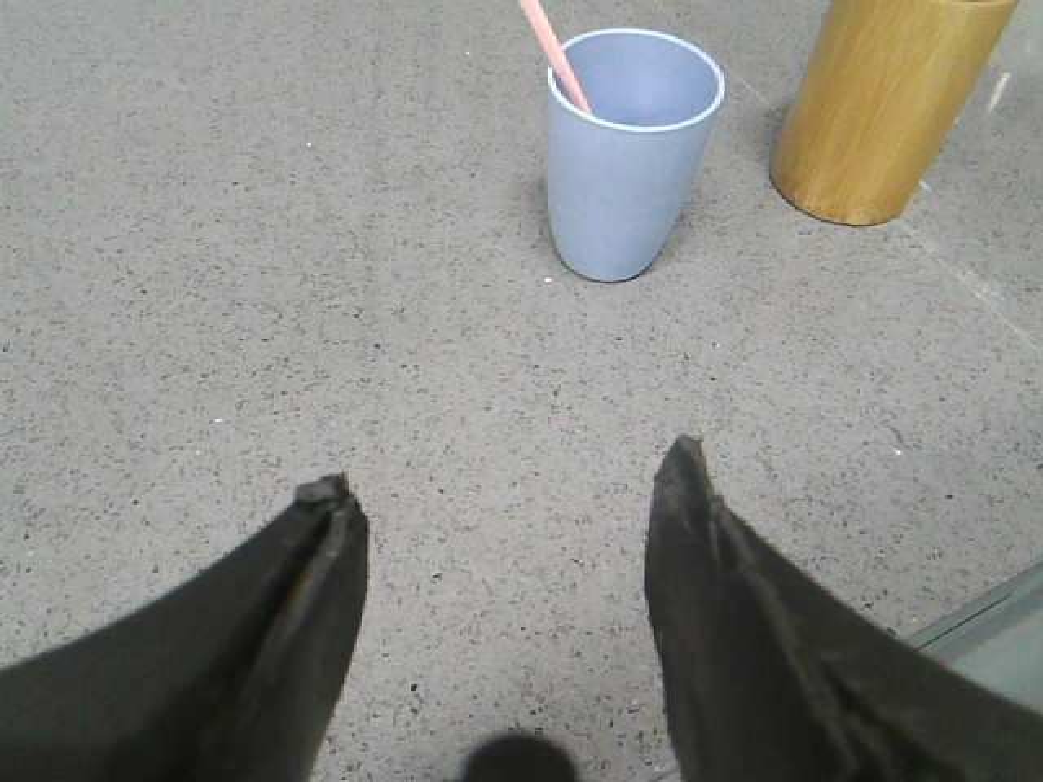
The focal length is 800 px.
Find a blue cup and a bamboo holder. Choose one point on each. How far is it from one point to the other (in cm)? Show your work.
Blue cup: pixel (621, 163), depth ≈ 34.4 cm
Bamboo holder: pixel (897, 65), depth ≈ 38.3 cm
Offset across the image ≈ 14.6 cm
Depth offset = 38.3 − 34.4 = 3.9 cm
Total distance = √(offset across the image² + depth offset²) = √(14.6² + 3.9²) = 15.1 cm
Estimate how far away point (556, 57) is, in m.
0.349
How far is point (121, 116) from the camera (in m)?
0.491
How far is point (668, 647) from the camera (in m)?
0.110
